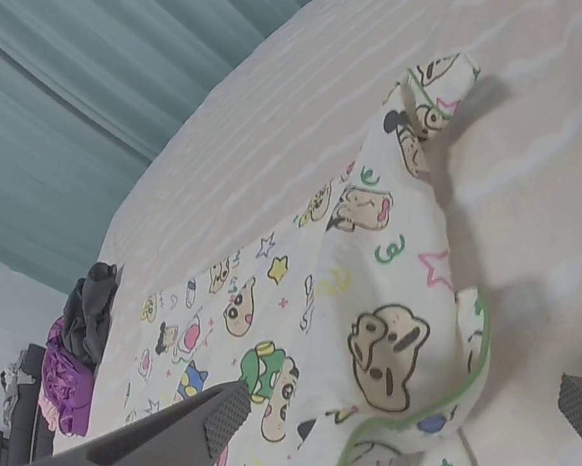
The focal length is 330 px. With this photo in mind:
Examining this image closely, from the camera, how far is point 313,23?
0.698 metres

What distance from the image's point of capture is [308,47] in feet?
1.975

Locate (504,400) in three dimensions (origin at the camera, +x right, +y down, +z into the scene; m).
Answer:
(0.090, 0.077, 0.116)

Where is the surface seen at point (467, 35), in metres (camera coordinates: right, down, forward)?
(0.156, -0.190, 0.249)

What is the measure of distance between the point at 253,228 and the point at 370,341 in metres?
0.247

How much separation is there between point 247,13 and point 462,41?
128.3cm

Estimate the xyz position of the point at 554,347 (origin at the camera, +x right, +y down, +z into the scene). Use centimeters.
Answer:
(11.1, 5.3, 10.7)

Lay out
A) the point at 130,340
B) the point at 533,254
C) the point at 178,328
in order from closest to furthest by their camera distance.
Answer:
1. the point at 533,254
2. the point at 178,328
3. the point at 130,340

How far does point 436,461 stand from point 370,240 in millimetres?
117

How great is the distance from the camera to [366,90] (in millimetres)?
335

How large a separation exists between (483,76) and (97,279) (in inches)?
34.21

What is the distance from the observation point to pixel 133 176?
180.1 cm

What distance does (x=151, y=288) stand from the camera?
1.847 ft

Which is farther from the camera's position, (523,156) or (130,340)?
(130,340)

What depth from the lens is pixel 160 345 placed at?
425 millimetres

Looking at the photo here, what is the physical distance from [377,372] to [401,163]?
0.121 metres

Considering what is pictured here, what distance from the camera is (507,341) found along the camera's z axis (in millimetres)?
126

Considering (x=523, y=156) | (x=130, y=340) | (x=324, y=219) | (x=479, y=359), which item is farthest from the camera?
(x=130, y=340)

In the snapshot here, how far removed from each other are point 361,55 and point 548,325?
396mm

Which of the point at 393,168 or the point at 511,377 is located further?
the point at 393,168

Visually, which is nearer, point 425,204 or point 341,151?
point 425,204

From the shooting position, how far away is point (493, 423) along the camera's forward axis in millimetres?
115

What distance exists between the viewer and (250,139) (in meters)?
0.538
